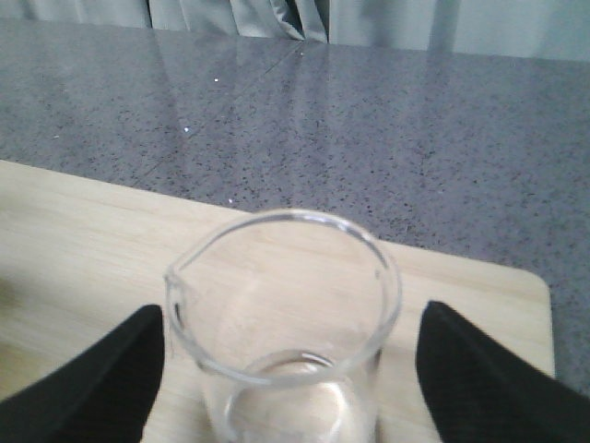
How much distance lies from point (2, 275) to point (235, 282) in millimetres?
116

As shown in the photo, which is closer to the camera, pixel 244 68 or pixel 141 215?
pixel 141 215

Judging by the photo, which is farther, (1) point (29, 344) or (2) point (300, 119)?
(2) point (300, 119)

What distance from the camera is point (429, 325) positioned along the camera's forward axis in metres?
0.107

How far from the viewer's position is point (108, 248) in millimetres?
196

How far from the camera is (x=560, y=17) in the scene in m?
0.410

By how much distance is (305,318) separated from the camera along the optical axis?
0.476ft

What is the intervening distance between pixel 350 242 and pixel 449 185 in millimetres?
158

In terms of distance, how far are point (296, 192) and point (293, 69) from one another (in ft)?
0.695

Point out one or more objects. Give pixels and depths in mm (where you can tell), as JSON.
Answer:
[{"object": "grey counter", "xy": [369, 111], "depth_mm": 350}, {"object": "clear glass beaker", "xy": [287, 315]}]

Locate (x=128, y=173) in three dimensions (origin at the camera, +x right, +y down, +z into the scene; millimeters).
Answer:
(-107, -24, 284)

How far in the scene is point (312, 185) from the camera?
0.881 feet

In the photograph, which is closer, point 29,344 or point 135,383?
point 135,383

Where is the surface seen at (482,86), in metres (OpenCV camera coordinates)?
(0.155, -0.105, 0.382)

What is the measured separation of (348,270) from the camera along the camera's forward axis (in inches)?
5.15

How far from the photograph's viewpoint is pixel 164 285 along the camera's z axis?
0.178 meters

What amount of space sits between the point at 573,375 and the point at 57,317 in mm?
187

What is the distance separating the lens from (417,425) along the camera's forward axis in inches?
5.10
